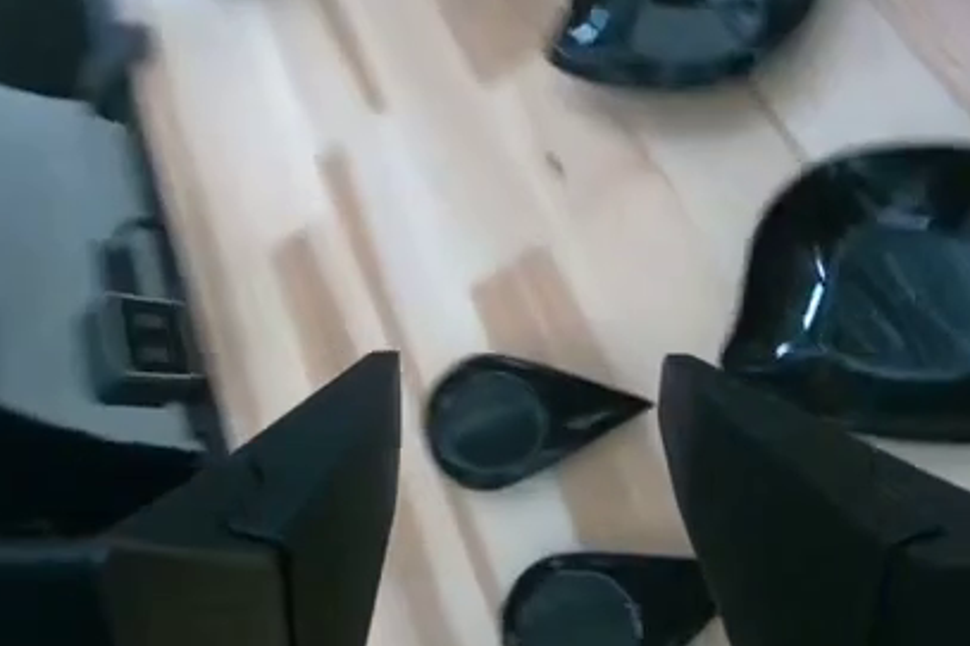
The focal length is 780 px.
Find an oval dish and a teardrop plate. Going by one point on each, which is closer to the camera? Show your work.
Oval dish: at (935, 292), depth: about 21.6 cm
Teardrop plate: at (515, 415), depth: about 28.8 cm
Comparison: 21.6 < 28.8
Answer: oval dish
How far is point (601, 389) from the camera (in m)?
0.28
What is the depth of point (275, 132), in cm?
40.3
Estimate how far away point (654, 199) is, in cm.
29.3
